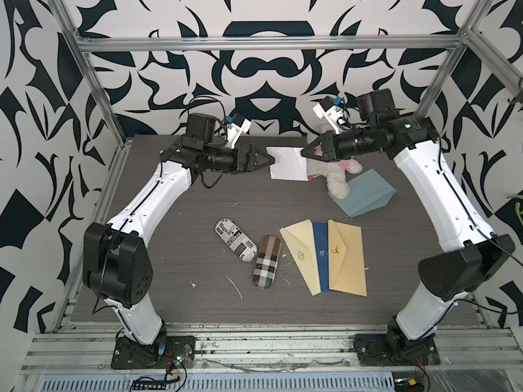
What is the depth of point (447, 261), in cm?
46.2
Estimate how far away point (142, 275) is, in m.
0.486
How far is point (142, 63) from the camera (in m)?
1.007
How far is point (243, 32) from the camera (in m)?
0.930
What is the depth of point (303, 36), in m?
0.936
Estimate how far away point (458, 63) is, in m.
0.976
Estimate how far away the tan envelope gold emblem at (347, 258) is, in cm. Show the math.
Opposite edges: (347, 224), (347, 291)
Physical size: about 20.6 cm
Size in pixels = 291 - 224 = 67 px
Focal length: about 300 px
Depth = focal length * physical size / size in pixels = 300 * 20.6 / 67 = 92.2 cm
